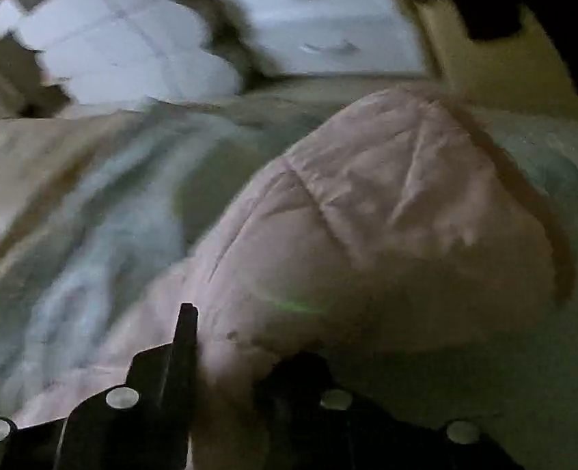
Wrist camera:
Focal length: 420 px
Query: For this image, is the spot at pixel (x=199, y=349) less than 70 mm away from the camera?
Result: no
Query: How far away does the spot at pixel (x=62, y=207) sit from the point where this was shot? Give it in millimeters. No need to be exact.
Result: 344
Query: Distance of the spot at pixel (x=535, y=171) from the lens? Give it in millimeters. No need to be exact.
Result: 198
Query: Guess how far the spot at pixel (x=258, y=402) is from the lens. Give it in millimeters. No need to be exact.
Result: 87
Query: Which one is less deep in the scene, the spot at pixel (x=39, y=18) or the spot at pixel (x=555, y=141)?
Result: spot at pixel (x=555, y=141)
